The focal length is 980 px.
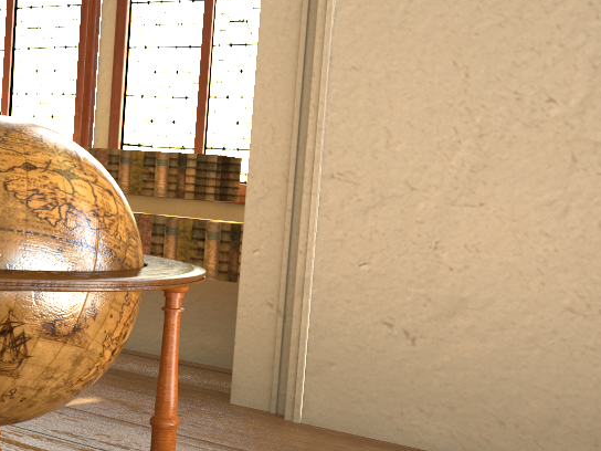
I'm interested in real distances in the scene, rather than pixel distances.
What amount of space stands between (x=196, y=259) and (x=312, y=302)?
3.60 feet

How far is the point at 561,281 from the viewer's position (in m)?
4.60

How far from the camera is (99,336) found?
265 cm

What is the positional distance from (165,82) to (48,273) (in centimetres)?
476

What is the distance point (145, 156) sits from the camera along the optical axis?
20.7ft

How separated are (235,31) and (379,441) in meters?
3.08

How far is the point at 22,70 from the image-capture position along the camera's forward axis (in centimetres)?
772

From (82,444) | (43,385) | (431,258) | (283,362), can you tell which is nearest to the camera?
(43,385)

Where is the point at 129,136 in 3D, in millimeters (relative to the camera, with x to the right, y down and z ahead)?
(-1250, -649, 7168)

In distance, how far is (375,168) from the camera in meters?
5.09

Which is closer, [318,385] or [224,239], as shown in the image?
[318,385]

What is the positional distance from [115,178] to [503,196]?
2.76 m

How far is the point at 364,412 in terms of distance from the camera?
201 inches

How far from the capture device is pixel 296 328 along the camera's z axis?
17.4ft

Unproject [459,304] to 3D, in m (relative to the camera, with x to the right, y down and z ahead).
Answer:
(0.78, 0.39, 4.84)

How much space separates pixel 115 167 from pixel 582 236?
3.16 metres

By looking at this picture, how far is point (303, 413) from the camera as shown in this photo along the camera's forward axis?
5.28m

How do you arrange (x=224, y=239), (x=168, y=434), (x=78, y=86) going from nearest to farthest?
(x=168, y=434) → (x=224, y=239) → (x=78, y=86)

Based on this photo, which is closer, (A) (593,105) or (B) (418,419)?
(A) (593,105)

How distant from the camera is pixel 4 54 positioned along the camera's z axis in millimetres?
7717

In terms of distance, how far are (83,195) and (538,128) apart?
8.79 feet

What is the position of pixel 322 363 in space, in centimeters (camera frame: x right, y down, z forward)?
(11, 74, 522)

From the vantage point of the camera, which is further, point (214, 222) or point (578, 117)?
point (214, 222)
